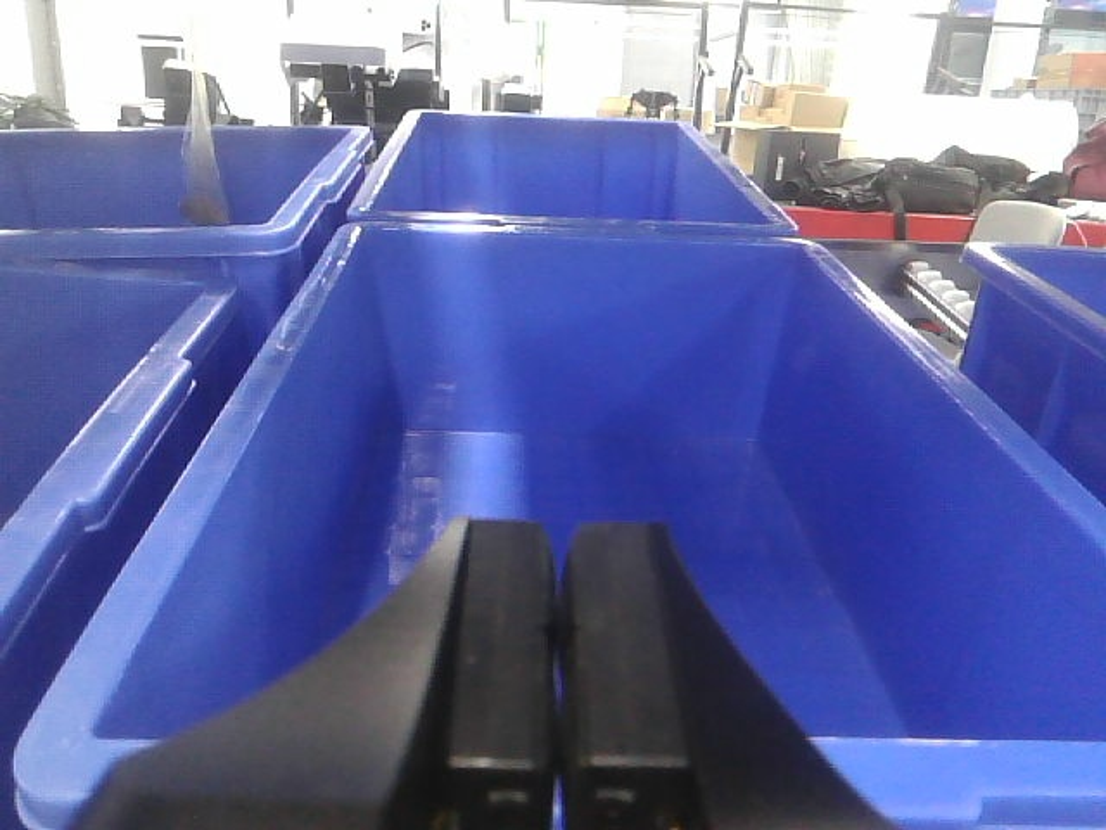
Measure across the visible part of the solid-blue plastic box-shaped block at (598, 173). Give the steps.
Real span: about 34.4 cm
Edge pixels: (374, 165), (748, 179)
Apparent span = sqrt((748 - 374)^2 + (179 - 165)^2) = 374 px
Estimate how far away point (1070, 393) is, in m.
0.519
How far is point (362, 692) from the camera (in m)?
0.075
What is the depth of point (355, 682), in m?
0.077
